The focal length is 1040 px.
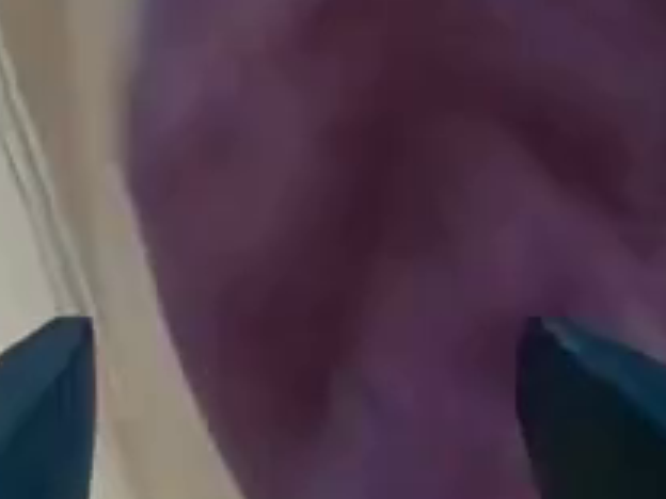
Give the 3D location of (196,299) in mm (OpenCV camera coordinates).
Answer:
(-23, 8, 170)

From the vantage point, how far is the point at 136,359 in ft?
0.60

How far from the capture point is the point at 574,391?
3.72 inches

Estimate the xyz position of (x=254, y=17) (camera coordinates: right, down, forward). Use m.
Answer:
(-0.012, -0.035, 0.152)

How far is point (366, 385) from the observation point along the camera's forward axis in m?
0.17

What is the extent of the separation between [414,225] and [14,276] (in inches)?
2.79

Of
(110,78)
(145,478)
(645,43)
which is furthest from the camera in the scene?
(145,478)

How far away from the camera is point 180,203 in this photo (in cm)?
16.4

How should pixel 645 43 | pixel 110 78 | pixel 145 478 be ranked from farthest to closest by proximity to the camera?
pixel 145 478
pixel 110 78
pixel 645 43

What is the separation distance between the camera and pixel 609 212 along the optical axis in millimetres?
153

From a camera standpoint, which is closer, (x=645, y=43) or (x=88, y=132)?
(x=645, y=43)

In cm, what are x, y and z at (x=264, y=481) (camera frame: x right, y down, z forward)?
(-1.2, 3.9, 17.9)

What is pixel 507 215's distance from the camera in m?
0.16

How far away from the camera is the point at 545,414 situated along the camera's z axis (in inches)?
3.98

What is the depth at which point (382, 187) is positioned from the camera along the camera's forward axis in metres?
0.16

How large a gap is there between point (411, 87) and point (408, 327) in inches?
1.48

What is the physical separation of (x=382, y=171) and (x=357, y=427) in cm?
4.3

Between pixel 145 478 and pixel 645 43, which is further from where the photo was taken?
pixel 145 478

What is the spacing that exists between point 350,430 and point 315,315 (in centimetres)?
2.0

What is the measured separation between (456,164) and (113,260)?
6.1 centimetres

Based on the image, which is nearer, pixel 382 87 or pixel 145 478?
pixel 382 87

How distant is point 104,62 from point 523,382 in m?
0.09

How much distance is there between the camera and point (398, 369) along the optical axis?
0.17 m
